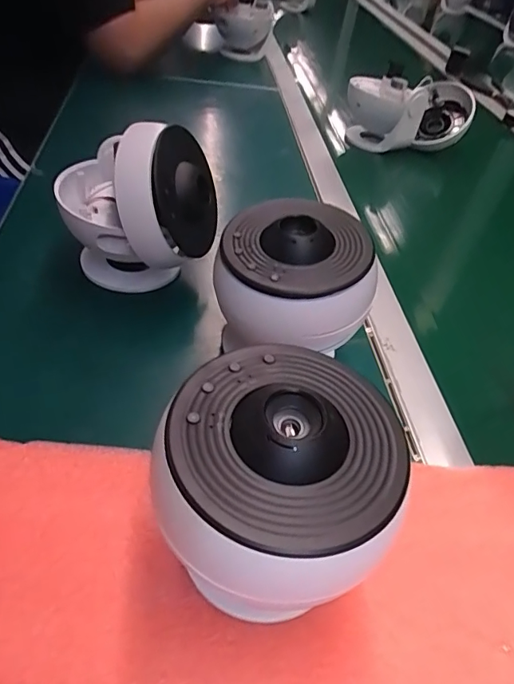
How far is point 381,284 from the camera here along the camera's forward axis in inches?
17.51

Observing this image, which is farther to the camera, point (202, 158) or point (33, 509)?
point (202, 158)

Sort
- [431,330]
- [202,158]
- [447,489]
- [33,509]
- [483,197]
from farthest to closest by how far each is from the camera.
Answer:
[431,330] → [483,197] → [202,158] → [447,489] → [33,509]

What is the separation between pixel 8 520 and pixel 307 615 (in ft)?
0.567

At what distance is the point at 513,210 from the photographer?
106.7cm

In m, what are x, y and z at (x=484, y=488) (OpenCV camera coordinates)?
(0.149, 0.096, 0.316)

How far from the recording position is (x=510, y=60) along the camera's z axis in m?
1.418

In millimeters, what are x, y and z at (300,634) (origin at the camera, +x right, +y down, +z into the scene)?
(22, 149, 246)

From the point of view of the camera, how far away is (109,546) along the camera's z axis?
0.267m

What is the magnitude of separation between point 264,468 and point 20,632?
0.153m

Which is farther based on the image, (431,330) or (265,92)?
(431,330)

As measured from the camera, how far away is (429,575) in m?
0.276

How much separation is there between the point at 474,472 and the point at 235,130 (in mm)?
820

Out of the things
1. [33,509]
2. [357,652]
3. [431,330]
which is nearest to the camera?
[357,652]

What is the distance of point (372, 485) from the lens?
0.639 feet

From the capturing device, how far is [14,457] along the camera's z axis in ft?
0.974

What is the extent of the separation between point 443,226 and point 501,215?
4.92 inches

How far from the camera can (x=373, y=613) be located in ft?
0.845

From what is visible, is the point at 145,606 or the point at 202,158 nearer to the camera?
the point at 145,606

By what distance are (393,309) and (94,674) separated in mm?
346

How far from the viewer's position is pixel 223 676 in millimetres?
230

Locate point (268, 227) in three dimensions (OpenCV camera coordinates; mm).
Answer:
(8, -79, 334)

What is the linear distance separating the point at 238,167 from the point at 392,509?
93.4 centimetres
